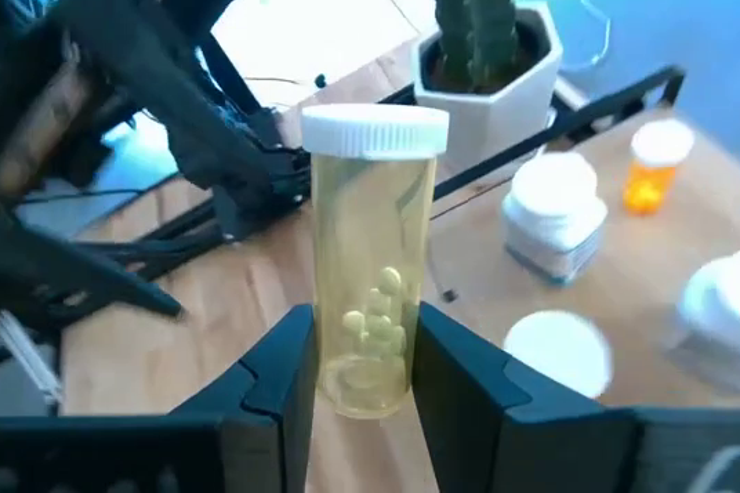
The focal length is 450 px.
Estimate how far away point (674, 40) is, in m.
1.471
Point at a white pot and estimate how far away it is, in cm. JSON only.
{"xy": [499, 119], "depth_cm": 41.0}
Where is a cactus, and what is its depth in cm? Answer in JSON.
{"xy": [474, 17], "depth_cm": 37.2}
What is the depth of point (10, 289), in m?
0.140
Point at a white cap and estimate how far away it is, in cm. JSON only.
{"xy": [391, 133], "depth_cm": 7.5}
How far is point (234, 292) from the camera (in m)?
0.573
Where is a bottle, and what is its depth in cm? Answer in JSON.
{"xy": [664, 136], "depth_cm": 24.6}
